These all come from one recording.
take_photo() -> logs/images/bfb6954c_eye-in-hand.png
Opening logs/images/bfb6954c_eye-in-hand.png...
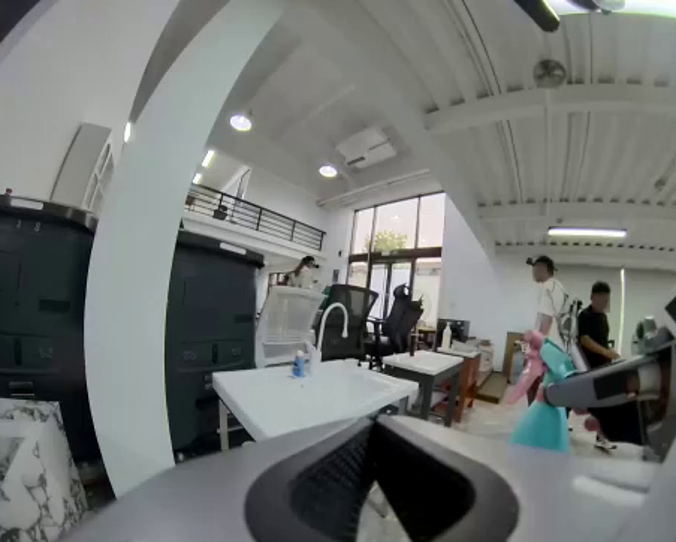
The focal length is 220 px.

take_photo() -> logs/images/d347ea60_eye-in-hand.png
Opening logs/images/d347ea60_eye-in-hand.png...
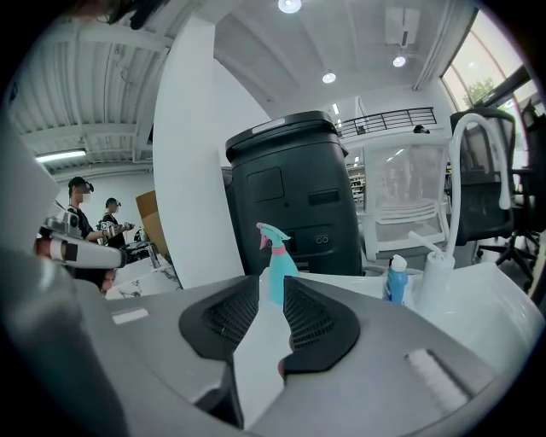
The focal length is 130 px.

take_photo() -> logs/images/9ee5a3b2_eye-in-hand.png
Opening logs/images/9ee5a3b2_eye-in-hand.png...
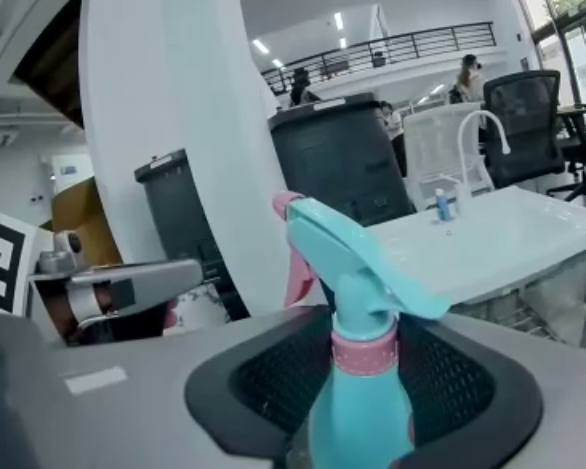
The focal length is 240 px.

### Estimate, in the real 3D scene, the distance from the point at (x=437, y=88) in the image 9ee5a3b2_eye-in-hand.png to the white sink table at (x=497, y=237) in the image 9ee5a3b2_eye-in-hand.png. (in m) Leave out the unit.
6.20

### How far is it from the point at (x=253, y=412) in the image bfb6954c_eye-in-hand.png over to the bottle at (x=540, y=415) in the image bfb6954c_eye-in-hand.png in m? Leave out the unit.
0.64

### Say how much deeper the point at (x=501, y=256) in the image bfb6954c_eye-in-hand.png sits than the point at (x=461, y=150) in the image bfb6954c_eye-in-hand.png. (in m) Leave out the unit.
2.23

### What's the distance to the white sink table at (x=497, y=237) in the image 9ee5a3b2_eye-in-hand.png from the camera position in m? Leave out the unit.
0.48

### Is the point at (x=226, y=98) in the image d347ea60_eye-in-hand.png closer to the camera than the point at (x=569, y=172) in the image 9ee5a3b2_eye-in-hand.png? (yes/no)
No.

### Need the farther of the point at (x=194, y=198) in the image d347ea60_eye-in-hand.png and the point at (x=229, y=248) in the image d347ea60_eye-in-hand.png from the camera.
point at (x=229, y=248) in the image d347ea60_eye-in-hand.png

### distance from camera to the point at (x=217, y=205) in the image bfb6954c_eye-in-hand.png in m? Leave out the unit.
5.82

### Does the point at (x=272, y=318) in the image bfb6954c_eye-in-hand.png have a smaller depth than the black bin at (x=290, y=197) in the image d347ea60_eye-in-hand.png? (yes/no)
No.

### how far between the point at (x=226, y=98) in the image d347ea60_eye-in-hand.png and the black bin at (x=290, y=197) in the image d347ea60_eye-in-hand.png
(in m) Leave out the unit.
2.40

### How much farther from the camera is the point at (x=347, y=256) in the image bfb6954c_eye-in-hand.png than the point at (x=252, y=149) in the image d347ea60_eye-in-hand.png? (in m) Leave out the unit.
6.99

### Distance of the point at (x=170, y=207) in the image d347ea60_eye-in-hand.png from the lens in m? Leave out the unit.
0.36

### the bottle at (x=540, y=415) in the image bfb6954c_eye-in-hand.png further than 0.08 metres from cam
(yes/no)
Yes.

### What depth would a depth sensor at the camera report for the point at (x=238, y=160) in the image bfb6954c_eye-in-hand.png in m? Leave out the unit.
5.77

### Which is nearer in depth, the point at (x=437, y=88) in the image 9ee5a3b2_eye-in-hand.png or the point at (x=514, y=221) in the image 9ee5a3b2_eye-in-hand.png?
point at (x=514, y=221) in the image 9ee5a3b2_eye-in-hand.png

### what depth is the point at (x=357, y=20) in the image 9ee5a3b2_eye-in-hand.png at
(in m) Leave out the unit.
4.46

